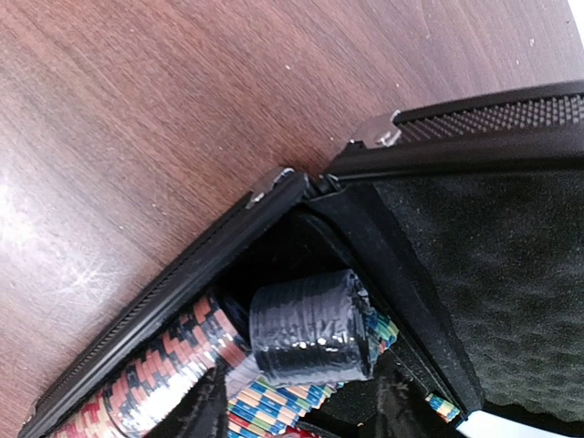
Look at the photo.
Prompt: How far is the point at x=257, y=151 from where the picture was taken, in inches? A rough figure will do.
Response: 5in

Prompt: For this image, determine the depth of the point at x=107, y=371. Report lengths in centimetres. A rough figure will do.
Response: 9cm

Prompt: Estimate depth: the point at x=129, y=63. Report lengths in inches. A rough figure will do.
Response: 4in

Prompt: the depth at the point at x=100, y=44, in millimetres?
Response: 88mm

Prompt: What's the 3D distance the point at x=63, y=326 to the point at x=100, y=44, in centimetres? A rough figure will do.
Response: 12cm

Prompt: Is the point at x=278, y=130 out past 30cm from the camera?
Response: nope

